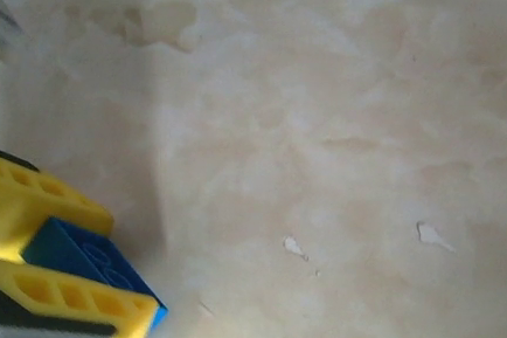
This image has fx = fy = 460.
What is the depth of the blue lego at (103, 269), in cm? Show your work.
Physical size ≈ 5.2 cm
Edges: (37, 234), (161, 300)
Size in pixels = sqrt((161 - 37)^2 + (300 - 234)^2) = 140 px
Depth = focal length * physical size / size in pixels = 460 * 5.2 / 140 = 17.1 cm
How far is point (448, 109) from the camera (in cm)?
17.8
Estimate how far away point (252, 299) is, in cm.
18.1
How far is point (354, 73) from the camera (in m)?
0.19
